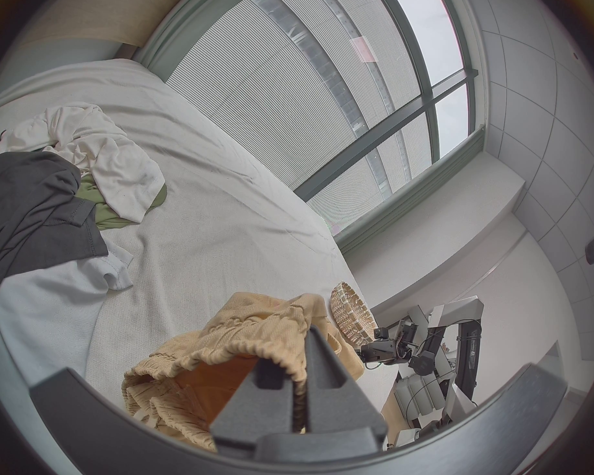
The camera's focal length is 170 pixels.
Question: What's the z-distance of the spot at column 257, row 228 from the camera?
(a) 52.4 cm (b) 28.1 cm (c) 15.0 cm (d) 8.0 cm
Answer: (a)

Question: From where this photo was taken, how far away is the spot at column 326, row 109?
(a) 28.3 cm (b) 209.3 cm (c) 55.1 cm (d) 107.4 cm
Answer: (d)

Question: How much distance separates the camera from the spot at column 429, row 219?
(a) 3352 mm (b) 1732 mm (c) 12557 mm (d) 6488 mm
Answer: (b)

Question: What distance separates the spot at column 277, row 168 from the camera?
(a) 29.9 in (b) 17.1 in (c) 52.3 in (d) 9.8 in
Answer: (c)

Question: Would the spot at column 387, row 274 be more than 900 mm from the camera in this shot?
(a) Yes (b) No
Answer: (a)

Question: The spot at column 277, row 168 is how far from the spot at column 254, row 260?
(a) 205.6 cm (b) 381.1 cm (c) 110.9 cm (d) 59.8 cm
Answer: (c)

